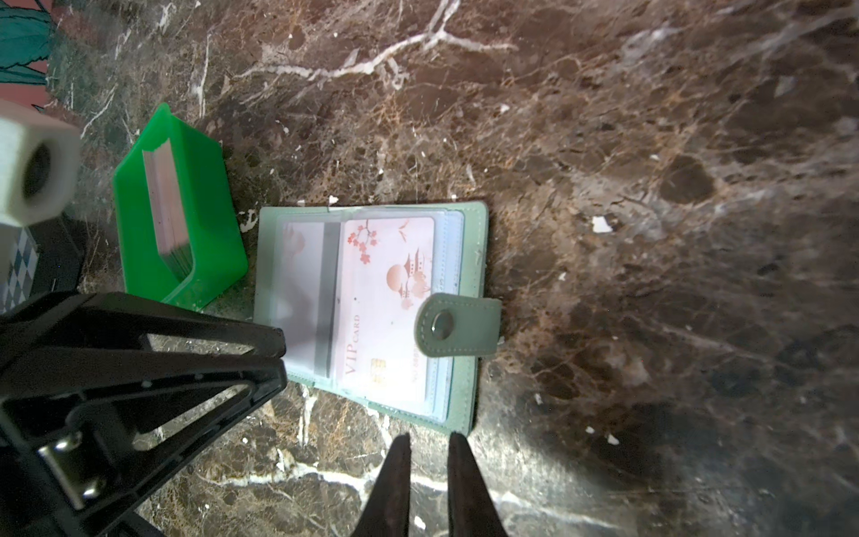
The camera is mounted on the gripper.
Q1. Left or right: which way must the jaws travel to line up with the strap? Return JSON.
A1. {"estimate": "right"}

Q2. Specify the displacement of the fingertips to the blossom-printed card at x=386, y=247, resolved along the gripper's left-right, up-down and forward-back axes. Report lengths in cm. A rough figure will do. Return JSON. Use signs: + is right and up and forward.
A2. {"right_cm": -2, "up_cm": 3, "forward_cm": 9}

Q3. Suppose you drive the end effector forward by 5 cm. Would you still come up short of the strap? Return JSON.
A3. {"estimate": false}

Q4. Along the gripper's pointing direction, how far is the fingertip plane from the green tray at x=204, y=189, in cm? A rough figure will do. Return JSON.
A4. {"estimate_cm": 16}

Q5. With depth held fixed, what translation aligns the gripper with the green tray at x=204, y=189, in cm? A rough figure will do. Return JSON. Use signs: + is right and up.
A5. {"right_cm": -16, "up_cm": 4}

